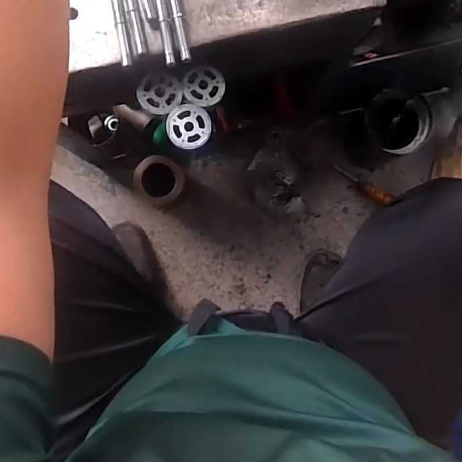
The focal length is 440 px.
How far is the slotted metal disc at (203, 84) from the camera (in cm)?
53.1
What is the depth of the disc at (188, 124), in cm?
52.4
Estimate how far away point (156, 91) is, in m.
0.521
